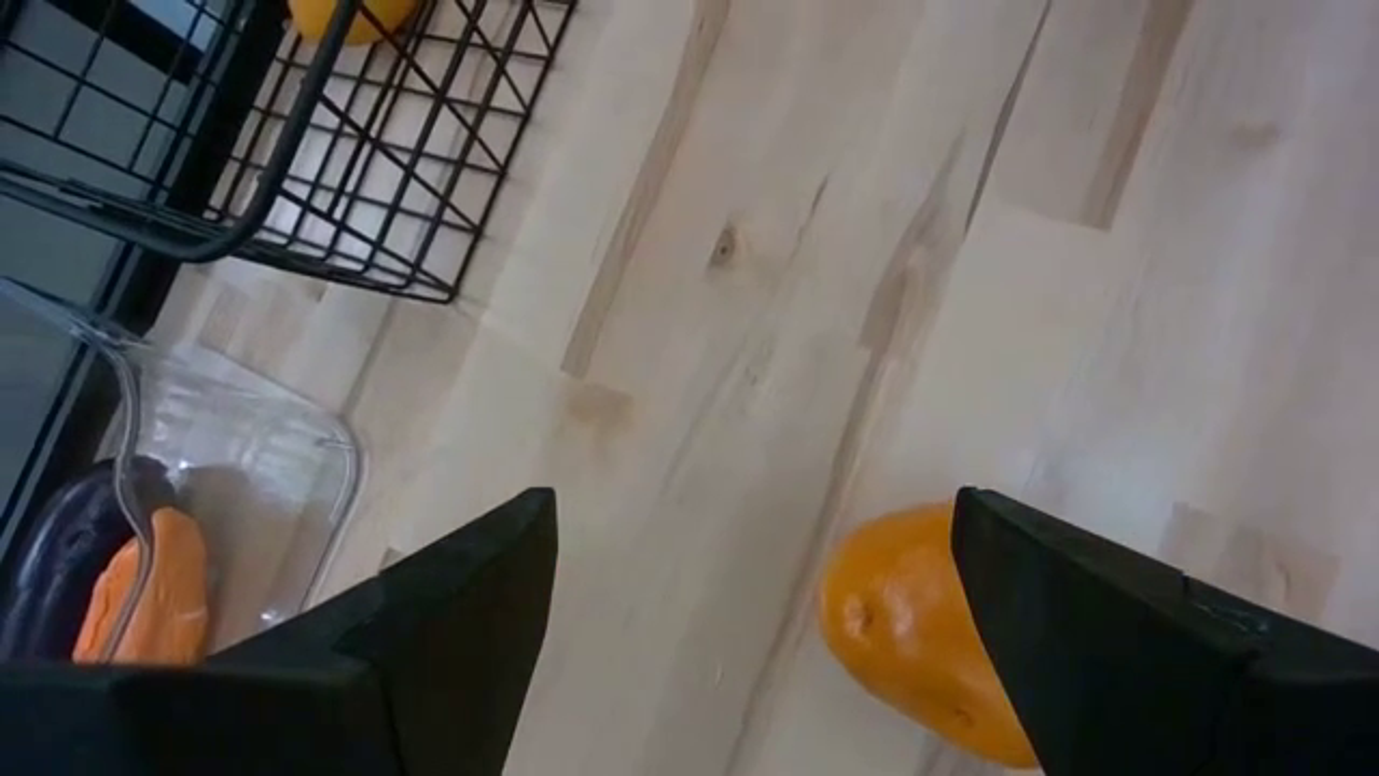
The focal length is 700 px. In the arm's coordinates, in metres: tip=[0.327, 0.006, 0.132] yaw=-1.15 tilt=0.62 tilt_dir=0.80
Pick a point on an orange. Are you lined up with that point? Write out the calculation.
Orange: at (897, 626)
Where the gripper would land if it went straight down: (832, 536)
Gap right in the picture ≈ 0.020 m
Gap up in the picture ≈ -0.026 m
Picture right, in the arm's axes = (cos(yaw), sin(yaw)) = (cos(-1.15), sin(-1.15)) = (0.408, -0.913)
Picture up, in the arm's axes = (-sin(yaw), cos(yaw)) = (0.913, 0.408)
Move = gap right · picture right + gap up · picture up = 0.020 · (0.408, -0.913) + (-0.026) · (0.913, 0.408) = (-0.016, -0.029) m
Goal = tip + move = (0.327, 0.006) + (-0.016, -0.029) = (0.311, -0.023) m
Distance to move = √((-0.016)² + (-0.029)²) = 0.033 m
Lined up (within 0.02 m)? 0.033 ≥ 0.02, so no
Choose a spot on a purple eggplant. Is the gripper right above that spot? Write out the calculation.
Purple eggplant: at (70, 546)
Where the gripper would land if it went straight down: (832, 536)
Gap right in the picture ≈ -0.315 m
Gap up in the picture ≈ -0.003 m
Picture right, in the arm's axes = (cos(yaw), sin(yaw)) = (cos(-1.15), sin(-1.15)) = (0.408, -0.913)
Picture up, in the arm's axes = (-sin(yaw), cos(yaw)) = (0.913, 0.408)
Move = gap right · picture right + gap up · picture up = -0.315 · (0.408, -0.913) + (-0.003) · (0.913, 0.408) = (-0.131, 0.286) m
Goal = tip + move = (0.327, 0.006) + (-0.131, 0.286) = (0.196, 0.292) m
Distance to move = √((-0.131)² + 0.286²) = 0.315 m
Lined up (within 0.02 m)? 0.315 ≥ 0.02, so no
